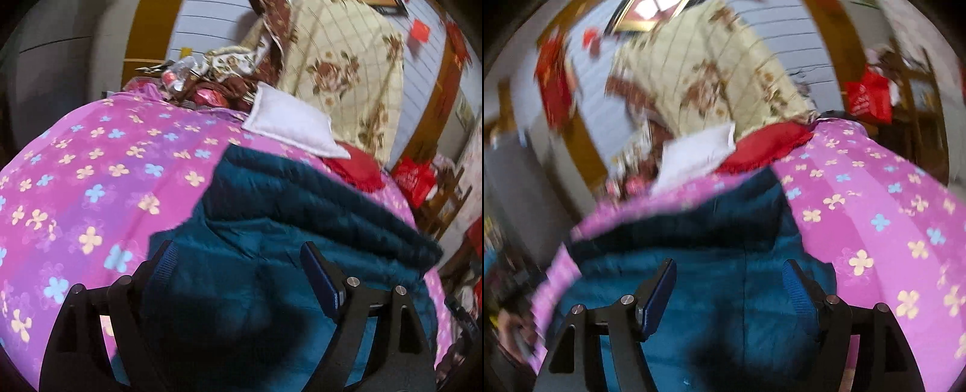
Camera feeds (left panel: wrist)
**Work out how far the red fringed cloth at pixel column 352, row 169 is from the small white pillow at pixel column 288, row 127.
[A] 0.074m
[B] 0.148m
[C] 0.294m
[D] 0.037m**
C

**Depth of the small white pillow at pixel column 288, row 127 minus depth of point column 92, row 127?
[A] 0.139m
[B] 0.293m**
B

**How much distance separates the camera from the red fringed cloth at pixel column 352, row 169?
[A] 0.221m
[B] 1.015m
[C] 0.610m
[D] 0.367m**
C

